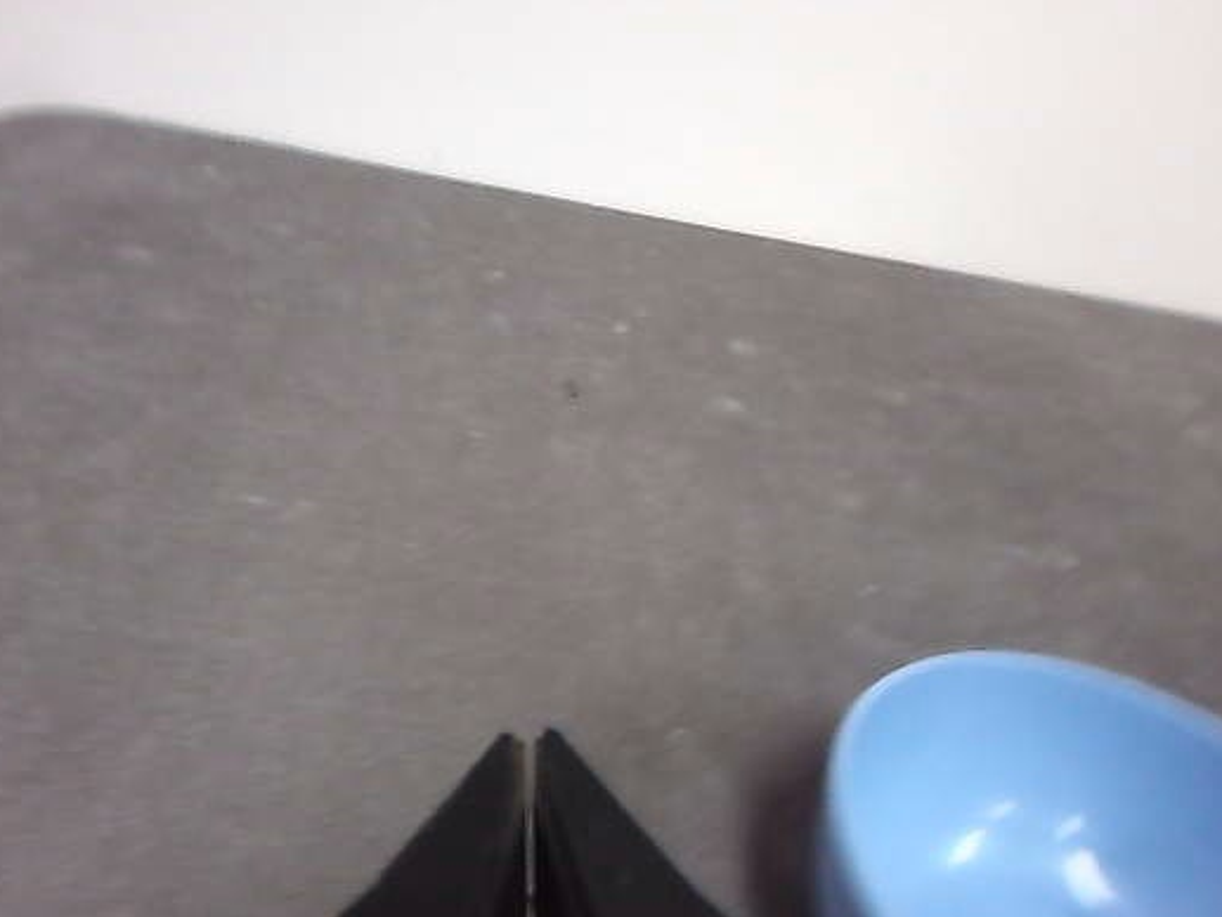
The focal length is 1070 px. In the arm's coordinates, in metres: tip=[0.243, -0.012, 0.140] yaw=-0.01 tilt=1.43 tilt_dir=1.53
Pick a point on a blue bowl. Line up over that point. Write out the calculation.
Blue bowl: at (1053, 866)
Spot straight below the gripper: below the image
Error right in the image ≈ 0.156 m
Error up in the image ≈ 0.106 m
Image right, in the arm's axes = (cos(yaw), sin(yaw)) = (cos(-0.01), sin(-0.01)) = (1.000, -0.010)
Image up, in the arm's axes = (-sin(yaw), cos(yaw)) = (0.010, 1.000)
Move = error right × image right + error up × image up = 0.156 × (1.000, -0.010) + 0.106 × (0.010, 1.000) = (0.157, 0.104) m
Goal = tip + move = (0.243, -0.012) + (0.157, 0.104) = (0.400, 0.092) m
Distance to move = √(0.157² + 0.104²) = 0.188 m
Lined up before the move (within 0.02 m)? 0.188 ≥ 0.02, so no
